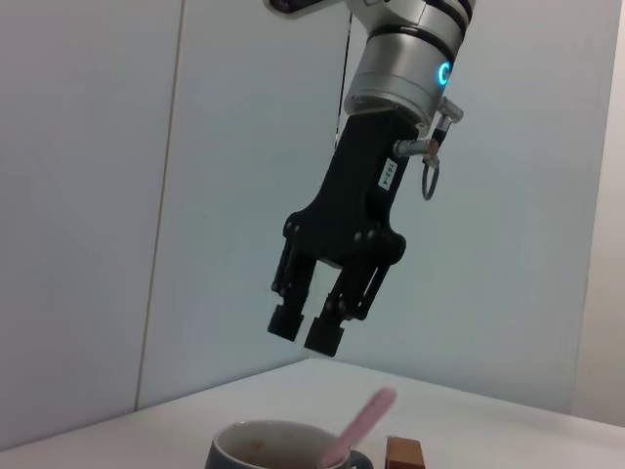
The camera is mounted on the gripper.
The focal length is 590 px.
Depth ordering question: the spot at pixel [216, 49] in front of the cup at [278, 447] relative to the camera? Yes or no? no
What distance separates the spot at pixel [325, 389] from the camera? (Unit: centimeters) ~79.9 centimeters
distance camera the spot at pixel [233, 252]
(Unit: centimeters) ~76.1 centimeters
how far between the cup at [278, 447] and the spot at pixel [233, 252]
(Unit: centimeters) ~40.9 centimeters
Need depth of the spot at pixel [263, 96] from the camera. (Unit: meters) ~0.782 meters
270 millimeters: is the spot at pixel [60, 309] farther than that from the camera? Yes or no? yes
